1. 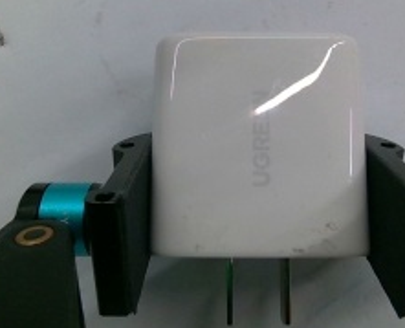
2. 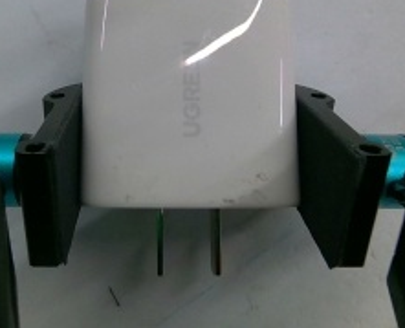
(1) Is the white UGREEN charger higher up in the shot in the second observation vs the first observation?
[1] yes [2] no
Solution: 1
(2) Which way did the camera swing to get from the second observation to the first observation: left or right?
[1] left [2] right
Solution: 1
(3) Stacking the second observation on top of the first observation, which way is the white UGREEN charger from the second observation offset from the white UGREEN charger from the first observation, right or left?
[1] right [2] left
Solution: 2
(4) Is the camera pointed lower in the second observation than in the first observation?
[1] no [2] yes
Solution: 2
